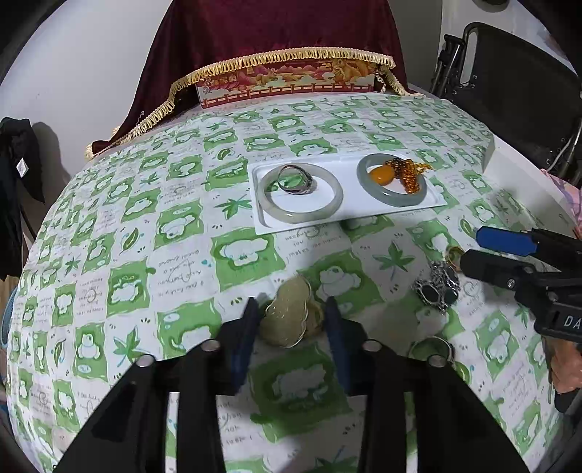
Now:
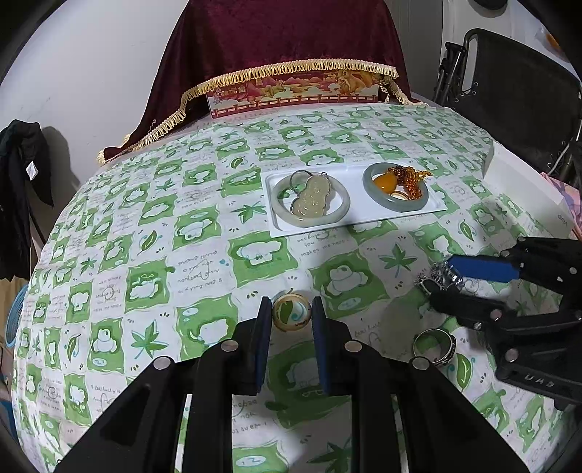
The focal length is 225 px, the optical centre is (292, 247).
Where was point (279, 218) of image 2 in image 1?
[266, 214]
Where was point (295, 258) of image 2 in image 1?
[282, 258]
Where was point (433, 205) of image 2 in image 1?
[432, 200]
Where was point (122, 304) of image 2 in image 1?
[104, 308]
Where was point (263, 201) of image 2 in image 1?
[249, 194]
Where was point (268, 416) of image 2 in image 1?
[253, 429]
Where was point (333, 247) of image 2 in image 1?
[324, 246]
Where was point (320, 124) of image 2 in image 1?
[313, 114]
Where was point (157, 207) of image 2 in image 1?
[140, 202]
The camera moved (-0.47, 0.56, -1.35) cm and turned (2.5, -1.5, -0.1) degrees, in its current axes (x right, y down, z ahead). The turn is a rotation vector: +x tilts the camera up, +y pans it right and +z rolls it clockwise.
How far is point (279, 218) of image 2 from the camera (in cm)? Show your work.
Match in image 1: (266, 214)
Lens distortion: small
Without the rotation = (266, 214) rotated by (-2.5, 1.5, 0.1) degrees = (272, 224)
Shift in x = 272 - 279 = -7 px, too small to triangulate
Depth by eye ≈ 18.4 cm
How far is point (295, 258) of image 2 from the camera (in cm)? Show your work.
Match in image 1: (282, 258)
Lens distortion: small
Without the rotation = (282, 258) rotated by (-2.5, 1.5, 0.1) degrees = (288, 268)
Shift in y = 268 - 258 = 10 px
Pixels from centre = 268 - 247 = 21 px
Depth = (focal length · move down - pixels from centre · move ahead) / shift = (225 · 0.56 - 21 · (-1.35)) / 10 = (126 - (-28.35)) / 10 = 154.35 / 10 = 15.4 cm
